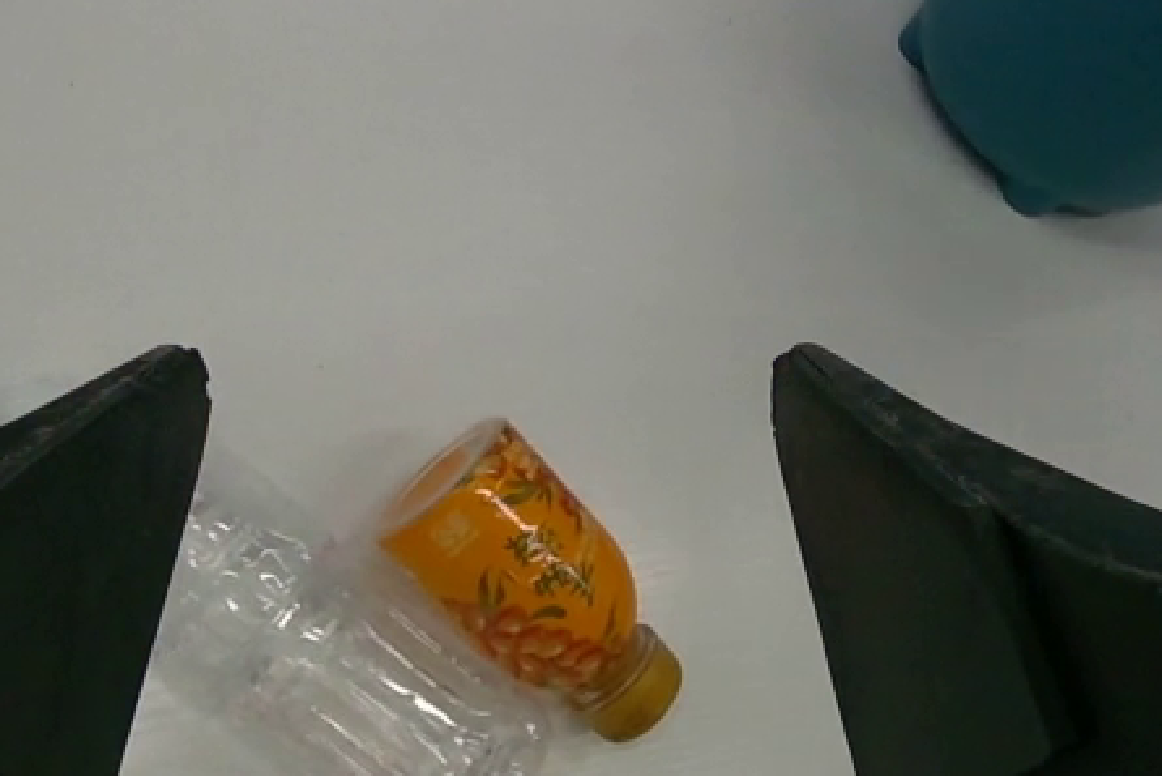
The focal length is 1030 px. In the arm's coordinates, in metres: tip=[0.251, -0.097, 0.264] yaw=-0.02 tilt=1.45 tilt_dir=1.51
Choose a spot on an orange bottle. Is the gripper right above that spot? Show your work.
Orange bottle: at (484, 526)
Going straight down, the gripper lands at: (291, 662)
Gap right in the image ≈ 0.053 m
Gap up in the image ≈ 0.036 m
Image right, in the arm's axes = (cos(yaw), sin(yaw)) = (cos(-0.02), sin(-0.02)) = (1.000, -0.020)
Image up, in the arm's axes = (-sin(yaw), cos(yaw)) = (0.020, 1.000)
Move = gap right × image right + gap up × image up = 0.053 × (1.000, -0.020) + 0.036 × (0.020, 1.000) = (0.054, 0.035) m
Goal = tip + move = (0.251, -0.097) + (0.054, 0.035) = (0.305, -0.062) m
Distance to move = √(0.054² + 0.035²) = 0.064 m
Lined up (within 0.02 m)? 0.064 ≥ 0.02, so no
